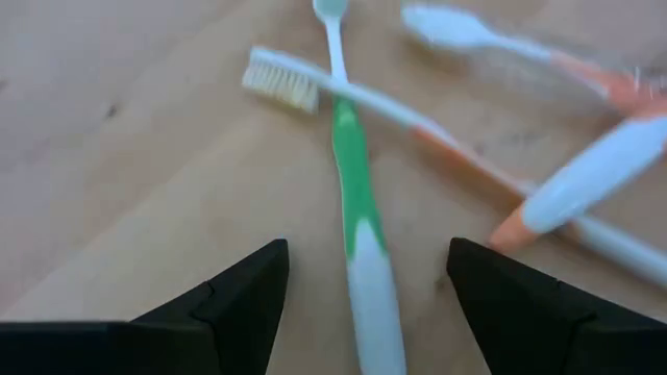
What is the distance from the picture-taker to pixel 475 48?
10.1 centimetres

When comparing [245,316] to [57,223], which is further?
[57,223]

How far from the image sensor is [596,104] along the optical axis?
0.095m

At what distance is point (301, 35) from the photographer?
10.9 cm

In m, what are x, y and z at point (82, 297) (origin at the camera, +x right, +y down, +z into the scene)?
(-0.073, 0.031, 0.097)

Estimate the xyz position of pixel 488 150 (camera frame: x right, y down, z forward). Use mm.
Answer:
(43, -12, 96)

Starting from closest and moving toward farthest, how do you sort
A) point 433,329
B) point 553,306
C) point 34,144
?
point 553,306 < point 433,329 < point 34,144

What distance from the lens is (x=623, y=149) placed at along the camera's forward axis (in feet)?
0.275

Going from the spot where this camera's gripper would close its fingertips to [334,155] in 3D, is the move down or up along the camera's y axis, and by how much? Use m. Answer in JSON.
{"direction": "up", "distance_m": 0.029}

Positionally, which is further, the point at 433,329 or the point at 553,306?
the point at 433,329

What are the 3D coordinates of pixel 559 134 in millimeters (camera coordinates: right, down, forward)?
(63, -16, 95)

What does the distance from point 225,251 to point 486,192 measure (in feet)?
0.247

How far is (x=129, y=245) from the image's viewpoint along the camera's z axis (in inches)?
3.90

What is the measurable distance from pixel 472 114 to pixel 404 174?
2.7cm

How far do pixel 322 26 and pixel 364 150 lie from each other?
0.046 meters

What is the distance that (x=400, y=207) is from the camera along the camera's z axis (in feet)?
0.311

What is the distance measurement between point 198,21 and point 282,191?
0.068m

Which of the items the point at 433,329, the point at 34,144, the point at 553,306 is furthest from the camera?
the point at 34,144

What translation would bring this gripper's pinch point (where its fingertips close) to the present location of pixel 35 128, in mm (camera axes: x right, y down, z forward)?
(-110, -40, 1)

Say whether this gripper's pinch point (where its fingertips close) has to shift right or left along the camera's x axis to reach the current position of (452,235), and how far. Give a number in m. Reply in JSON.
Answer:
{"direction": "right", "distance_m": 0.022}

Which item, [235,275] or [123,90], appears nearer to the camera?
[235,275]

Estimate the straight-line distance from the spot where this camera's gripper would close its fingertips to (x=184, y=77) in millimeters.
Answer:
82

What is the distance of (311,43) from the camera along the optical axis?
0.109 m

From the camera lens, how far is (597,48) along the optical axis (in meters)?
0.100

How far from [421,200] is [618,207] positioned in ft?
0.170

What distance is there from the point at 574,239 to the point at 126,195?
12.8cm

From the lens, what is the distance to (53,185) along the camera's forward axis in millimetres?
105
